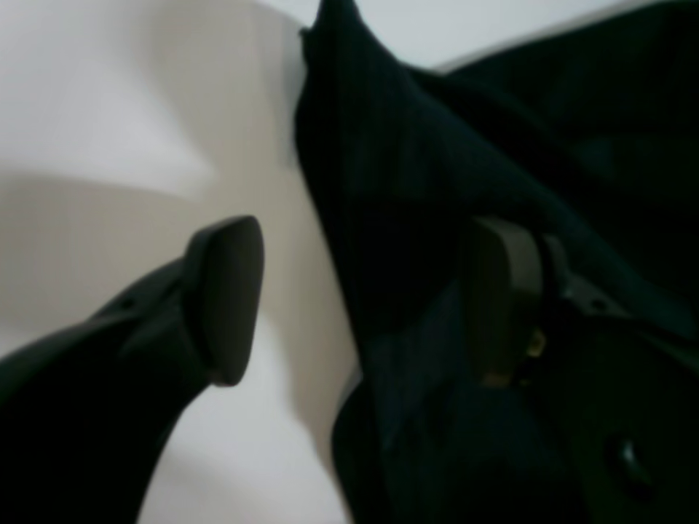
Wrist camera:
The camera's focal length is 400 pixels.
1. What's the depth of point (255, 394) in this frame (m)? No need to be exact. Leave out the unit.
0.15
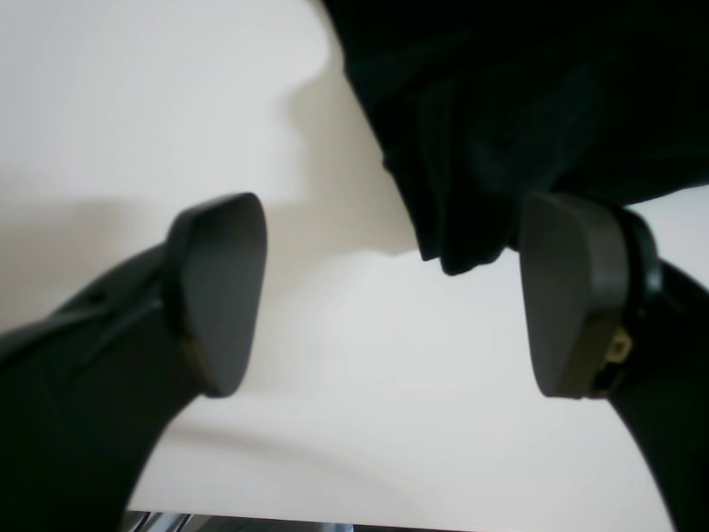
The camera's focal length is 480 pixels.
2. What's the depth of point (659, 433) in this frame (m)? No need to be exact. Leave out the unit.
0.07
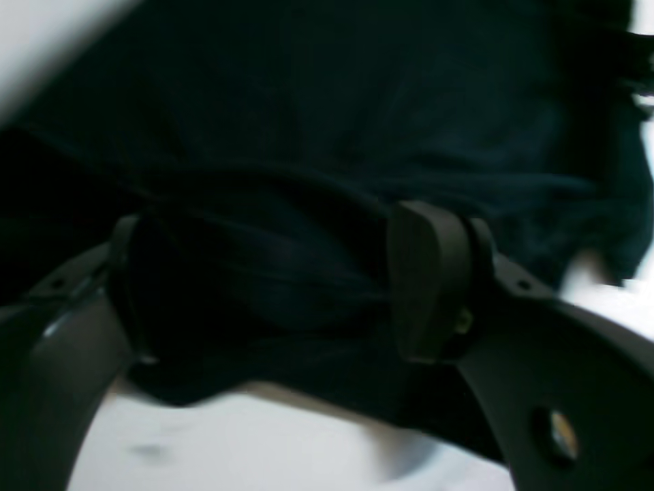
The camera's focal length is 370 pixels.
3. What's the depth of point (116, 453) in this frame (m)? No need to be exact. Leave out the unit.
0.14
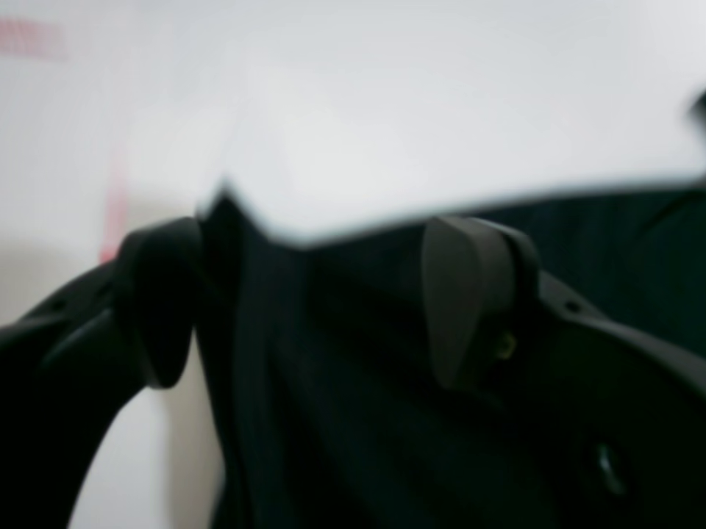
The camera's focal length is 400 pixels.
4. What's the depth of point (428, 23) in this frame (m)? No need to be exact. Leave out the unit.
0.27
